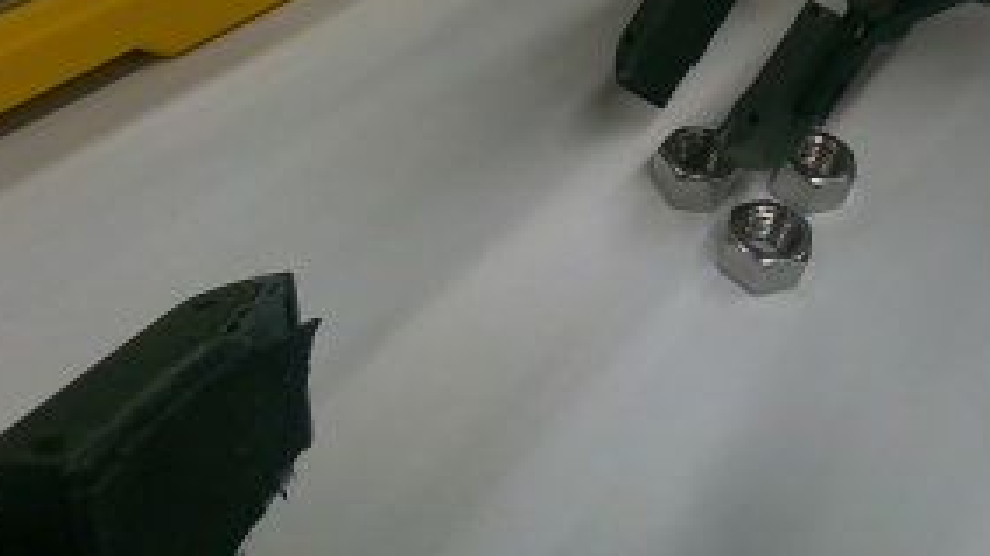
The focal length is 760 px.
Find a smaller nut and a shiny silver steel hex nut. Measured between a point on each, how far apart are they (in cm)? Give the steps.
Smaller nut: at (690, 173), depth ≈ 20.5 cm
Shiny silver steel hex nut: at (767, 239), depth ≈ 19.3 cm
Offset in the image plane ≈ 2.6 cm
Depth offset = 20.5 - 19.3 = 1.2 cm
Distance = √(offset in the image plane² + depth offset²) = √(2.6² + 1.2²) = 2.9 cm
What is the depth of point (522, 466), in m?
0.161
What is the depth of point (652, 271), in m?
0.196
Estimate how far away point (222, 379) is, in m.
0.073
